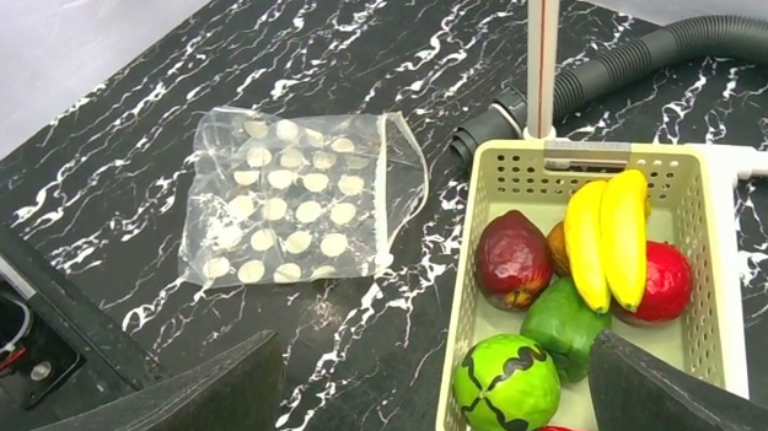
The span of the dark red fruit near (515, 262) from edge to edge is 7.5 cm.
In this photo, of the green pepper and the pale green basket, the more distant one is the pale green basket.
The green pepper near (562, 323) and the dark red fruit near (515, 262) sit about 6.8 cm from each other.
